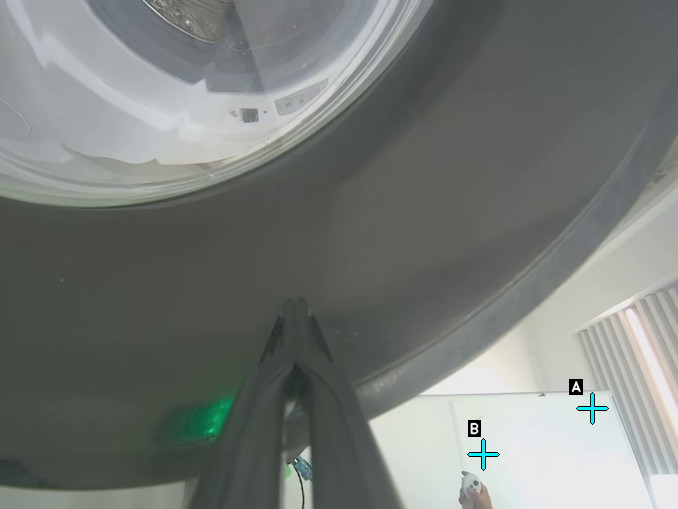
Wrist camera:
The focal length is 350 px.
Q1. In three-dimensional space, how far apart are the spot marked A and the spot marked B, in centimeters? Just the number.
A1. 52

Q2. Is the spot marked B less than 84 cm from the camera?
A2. No

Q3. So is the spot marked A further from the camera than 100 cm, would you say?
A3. Yes

